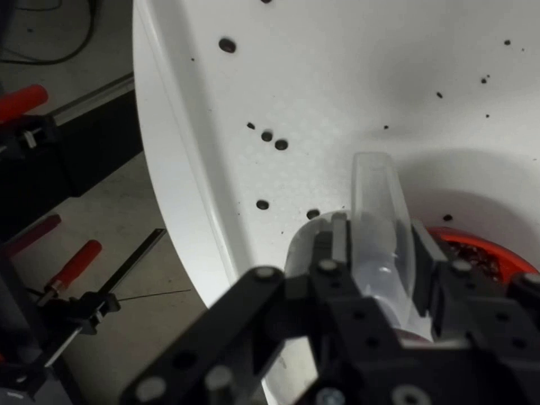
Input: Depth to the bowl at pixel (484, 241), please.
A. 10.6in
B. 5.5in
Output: A
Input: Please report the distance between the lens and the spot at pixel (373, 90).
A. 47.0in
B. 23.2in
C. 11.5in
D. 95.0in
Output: C
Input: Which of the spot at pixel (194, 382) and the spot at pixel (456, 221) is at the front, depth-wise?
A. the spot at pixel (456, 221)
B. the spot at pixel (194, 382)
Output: B
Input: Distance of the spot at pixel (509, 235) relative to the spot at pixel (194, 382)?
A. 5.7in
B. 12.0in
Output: B
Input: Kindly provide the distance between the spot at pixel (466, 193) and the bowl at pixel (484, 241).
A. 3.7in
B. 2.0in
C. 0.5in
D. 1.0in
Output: B
